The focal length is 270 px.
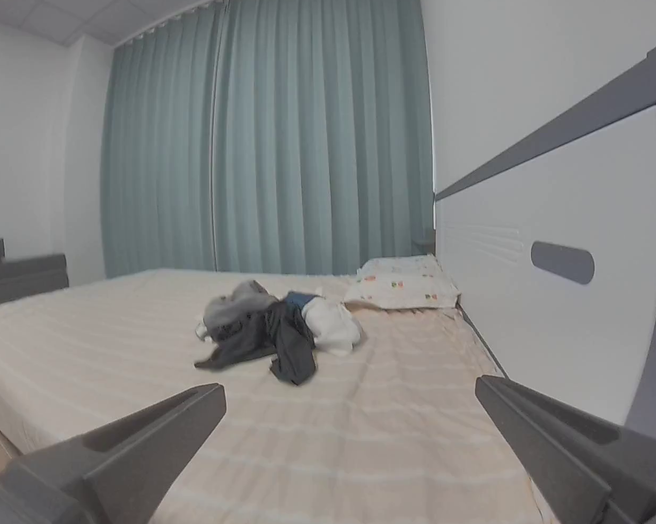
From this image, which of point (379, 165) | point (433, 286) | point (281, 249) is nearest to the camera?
point (433, 286)

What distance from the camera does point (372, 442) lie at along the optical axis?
367 millimetres

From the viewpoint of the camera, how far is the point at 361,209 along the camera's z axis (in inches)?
74.39

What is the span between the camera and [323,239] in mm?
1965

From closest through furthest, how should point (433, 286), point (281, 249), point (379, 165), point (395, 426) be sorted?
point (395, 426), point (433, 286), point (379, 165), point (281, 249)

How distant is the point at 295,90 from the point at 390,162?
0.909 metres

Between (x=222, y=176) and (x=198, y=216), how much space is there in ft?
1.338

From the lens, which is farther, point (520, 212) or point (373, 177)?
point (373, 177)

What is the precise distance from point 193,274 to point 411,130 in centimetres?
176.9

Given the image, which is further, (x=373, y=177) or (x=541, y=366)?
(x=373, y=177)

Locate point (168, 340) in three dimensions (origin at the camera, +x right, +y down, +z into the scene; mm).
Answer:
(-472, 236, 738)

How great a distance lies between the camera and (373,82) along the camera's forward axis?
1.702 m

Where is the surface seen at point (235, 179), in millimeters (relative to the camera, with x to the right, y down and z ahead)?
(-737, -642, 2067)

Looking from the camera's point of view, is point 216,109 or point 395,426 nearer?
point 395,426

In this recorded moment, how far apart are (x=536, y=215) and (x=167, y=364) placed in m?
0.828

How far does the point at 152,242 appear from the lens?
7.852 ft

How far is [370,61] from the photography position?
167.5 cm

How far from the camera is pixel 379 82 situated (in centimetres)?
169.4

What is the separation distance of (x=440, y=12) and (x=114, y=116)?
3.247 metres

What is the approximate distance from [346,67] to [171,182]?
177.7 centimetres

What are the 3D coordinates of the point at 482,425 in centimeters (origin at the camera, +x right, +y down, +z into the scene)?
(24.5, 26.7, 36.6)

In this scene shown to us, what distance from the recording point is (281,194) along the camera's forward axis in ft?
6.530

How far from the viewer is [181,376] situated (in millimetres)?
560
